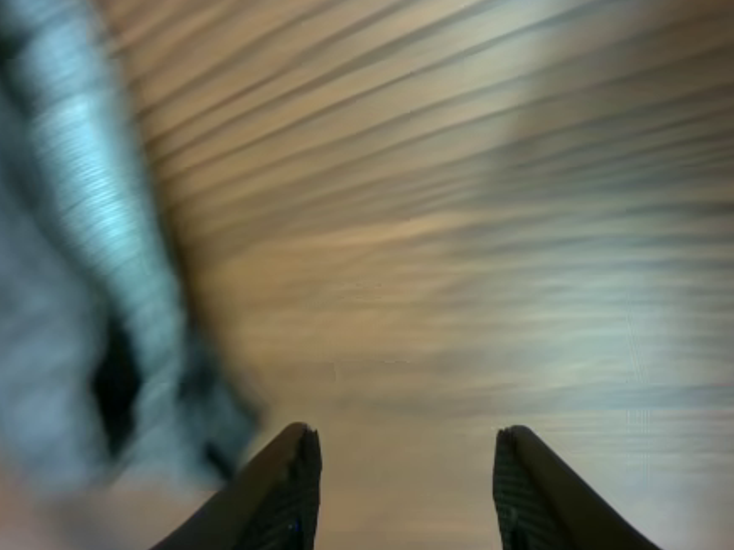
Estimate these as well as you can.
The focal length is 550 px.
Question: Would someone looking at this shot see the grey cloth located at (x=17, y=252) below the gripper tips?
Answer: No.

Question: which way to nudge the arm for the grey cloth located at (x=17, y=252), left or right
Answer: That's left.

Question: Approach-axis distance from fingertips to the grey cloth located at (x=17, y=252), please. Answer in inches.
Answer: Approximately 5.6 in.

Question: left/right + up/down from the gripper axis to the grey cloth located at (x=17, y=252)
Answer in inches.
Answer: It's 6.7 in to the left and 1.1 in down in the gripper's frame.

